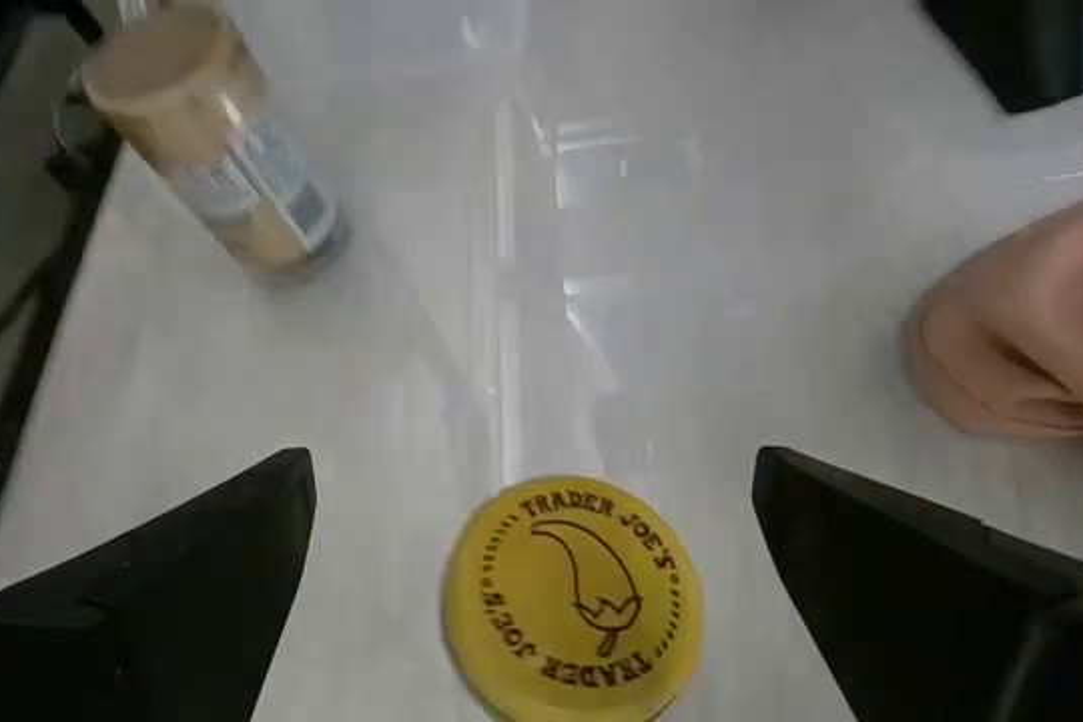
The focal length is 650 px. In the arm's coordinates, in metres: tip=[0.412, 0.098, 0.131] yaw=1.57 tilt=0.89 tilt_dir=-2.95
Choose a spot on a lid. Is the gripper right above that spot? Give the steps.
Lid: at (572, 600)
Spot straight below the gripper: (562, 513)
Gap right in the image ≈ 0.001 m
Gap up in the image ≈ -0.017 m
Image right, in the arm's axes = (cos(yaw), sin(yaw)) = (cos(1.57), sin(1.57)) = (0.001, 1.000)
Image up, in the arm's axes = (-sin(yaw), cos(yaw)) = (-1.000, 0.001)
Move = gap right × image right + gap up × image up = 0.001 × (0.001, 1.000) + (-0.017) × (-1.000, 0.001) = (0.017, 0.001) m
Target = tip + move = (0.412, 0.098) + (0.017, 0.001) = (0.429, 0.099) m
Length of the move = √(0.017² + 0.001²) = 0.017 m
Lined up (within 0.02 m)? 0.017 < 0.02, so yes
